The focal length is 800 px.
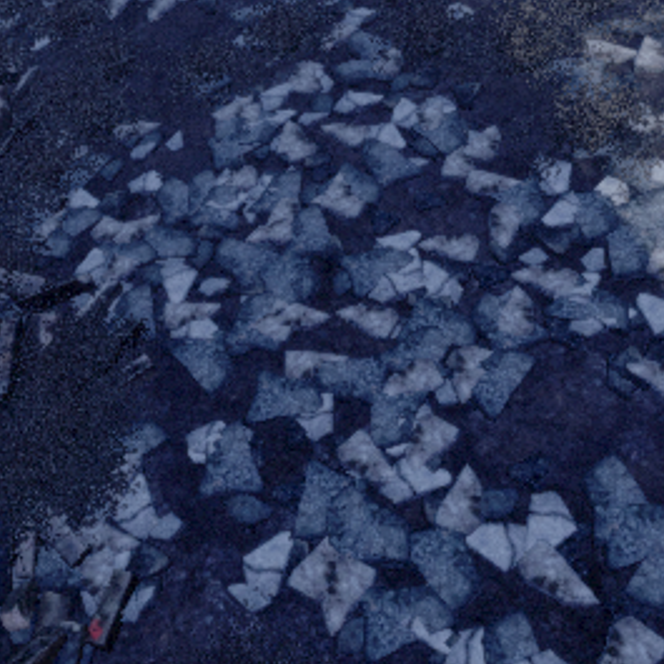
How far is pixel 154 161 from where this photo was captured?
324 inches

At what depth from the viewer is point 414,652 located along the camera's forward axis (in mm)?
5204

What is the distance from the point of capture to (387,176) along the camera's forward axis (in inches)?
300

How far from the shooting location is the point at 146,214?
7797 millimetres

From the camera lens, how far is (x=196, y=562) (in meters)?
5.68

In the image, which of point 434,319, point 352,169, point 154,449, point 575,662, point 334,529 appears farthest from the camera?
point 352,169

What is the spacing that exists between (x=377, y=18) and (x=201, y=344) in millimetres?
4692

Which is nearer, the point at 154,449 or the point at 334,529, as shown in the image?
the point at 334,529

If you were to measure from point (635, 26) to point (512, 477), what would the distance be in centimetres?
533

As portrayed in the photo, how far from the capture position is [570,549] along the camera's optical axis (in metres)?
5.46

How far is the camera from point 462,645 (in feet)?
16.8

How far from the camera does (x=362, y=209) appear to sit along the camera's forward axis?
24.3ft

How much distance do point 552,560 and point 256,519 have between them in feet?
6.64

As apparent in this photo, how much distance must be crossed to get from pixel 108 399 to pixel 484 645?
10.7 ft

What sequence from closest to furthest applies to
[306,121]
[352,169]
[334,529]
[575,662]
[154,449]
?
[575,662] < [334,529] < [154,449] < [352,169] < [306,121]

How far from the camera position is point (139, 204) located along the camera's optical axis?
7886mm

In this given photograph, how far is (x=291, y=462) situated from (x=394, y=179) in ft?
9.83

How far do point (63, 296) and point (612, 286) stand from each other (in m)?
4.70

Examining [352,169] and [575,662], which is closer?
[575,662]

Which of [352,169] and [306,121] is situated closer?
[352,169]

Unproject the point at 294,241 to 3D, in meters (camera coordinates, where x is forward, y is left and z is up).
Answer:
(7.26, 0.37, 0.82)

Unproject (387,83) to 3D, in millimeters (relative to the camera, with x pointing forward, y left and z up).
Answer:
(8484, -548, 2614)

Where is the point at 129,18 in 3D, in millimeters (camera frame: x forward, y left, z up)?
(9854, 2574, 3930)
